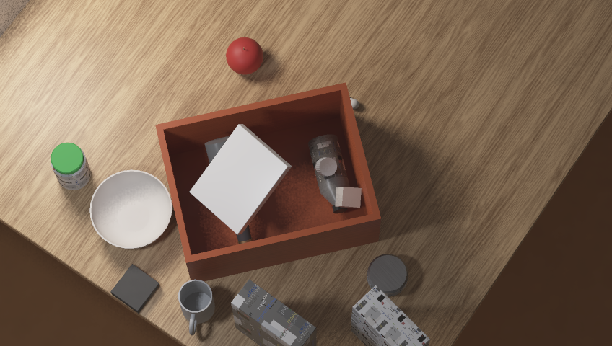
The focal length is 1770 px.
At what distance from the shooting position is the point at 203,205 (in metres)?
3.736

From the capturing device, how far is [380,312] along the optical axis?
11.343ft

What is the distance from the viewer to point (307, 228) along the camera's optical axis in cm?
354.5

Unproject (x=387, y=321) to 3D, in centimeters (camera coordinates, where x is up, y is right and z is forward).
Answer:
(-28.9, 15.9, 345.2)

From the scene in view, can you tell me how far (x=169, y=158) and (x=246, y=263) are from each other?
26.8 centimetres

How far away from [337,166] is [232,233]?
26.2cm

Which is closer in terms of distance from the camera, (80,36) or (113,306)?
(80,36)

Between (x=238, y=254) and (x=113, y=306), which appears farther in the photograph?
(x=113, y=306)

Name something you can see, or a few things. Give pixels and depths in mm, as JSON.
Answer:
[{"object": "box", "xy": [240, 179], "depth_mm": 3563}, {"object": "jar", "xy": [70, 166], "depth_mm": 3645}]

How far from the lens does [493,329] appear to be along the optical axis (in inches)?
172.06

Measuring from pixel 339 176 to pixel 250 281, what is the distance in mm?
357

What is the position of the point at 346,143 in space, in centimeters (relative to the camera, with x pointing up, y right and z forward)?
(6.2, 8.7, 377.6)

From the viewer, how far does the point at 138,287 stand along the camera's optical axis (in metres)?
3.663

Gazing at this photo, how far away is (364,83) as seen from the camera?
12.540 feet

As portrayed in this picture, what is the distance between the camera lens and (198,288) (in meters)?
3.649

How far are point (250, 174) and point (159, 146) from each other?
30.7cm

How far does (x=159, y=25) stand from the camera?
3.866 meters

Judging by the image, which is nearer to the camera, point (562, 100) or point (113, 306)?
point (562, 100)
